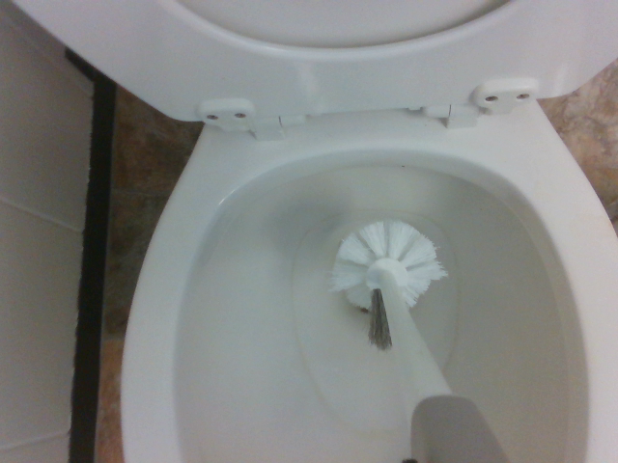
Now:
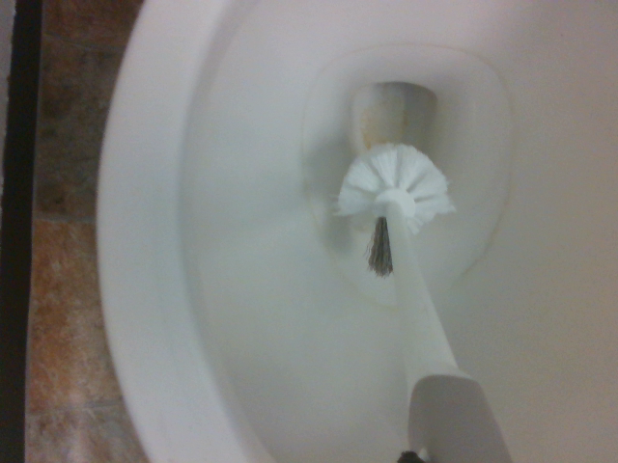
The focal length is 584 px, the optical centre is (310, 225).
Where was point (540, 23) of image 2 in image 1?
[467, 198]
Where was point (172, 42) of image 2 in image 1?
[174, 262]
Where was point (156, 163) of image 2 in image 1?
[165, 342]
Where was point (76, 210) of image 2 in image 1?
hidden
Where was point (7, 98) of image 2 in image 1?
[85, 239]
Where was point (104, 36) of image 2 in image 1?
[158, 186]
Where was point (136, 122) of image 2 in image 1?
[151, 316]
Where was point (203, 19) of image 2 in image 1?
[194, 246]
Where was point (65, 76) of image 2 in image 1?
[128, 220]
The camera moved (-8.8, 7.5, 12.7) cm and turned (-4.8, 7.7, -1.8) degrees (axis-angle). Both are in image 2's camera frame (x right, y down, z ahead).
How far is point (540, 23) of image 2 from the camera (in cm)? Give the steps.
In image 1: (467, 198)
Lens distortion: small
Without the rotation = (467, 198) rotated by (4.8, -7.7, 1.8) degrees = (388, 154)
Disparity in x = 388 - 540 = -152 px
Pixels from centre = 388 - 310 = 78 px
Depth = (focal length * move right - pixels from centre * move ahead) / disparity = (584 * (-8.8) - 78 * 12.7) / (-152) = (-5139.2 - 990.6) / (-152) = -6129.8 / (-152) = 40.3 cm
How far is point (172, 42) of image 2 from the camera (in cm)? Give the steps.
In image 1: (174, 262)
Lens distortion: small
Without the rotation = (174, 262) rotated by (4.8, -7.7, 1.8) degrees = (88, 208)
Disparity in y = 208 - 42 = 166 px
Pixels from centre = 208 - 225 = -17 px
Depth = (focal length * move down - pixels from centre * move ahead) / disparity = (584 * 7.5 - (-17) * 12.7) / 166 = (4380 - (-215.9)) / 166 = 4595.9 / 166 = 27.7 cm
